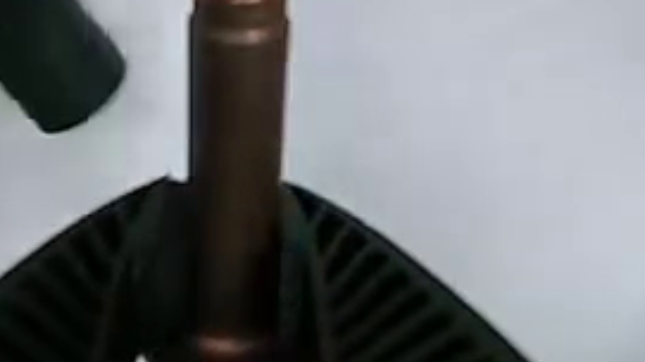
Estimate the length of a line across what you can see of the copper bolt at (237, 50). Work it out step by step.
Actual size: about 1.0 cm
Endpoints: (190, 49), (285, 52)
Size in pixels = sqrt((285 - 190)^2 + (52 - 49)^2) = 95 px
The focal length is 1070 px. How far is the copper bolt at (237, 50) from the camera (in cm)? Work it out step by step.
Depth = focal length * actual size / size in pixels = 1070 * 1.0 / 95 = 11.3 cm
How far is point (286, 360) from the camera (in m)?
0.119
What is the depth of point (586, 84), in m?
0.199
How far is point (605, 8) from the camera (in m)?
0.191
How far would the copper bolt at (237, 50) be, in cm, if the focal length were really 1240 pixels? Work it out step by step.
Depth = focal length * actual size / size in pixels = 1240 * 1.0 / 95 = 13.1 cm
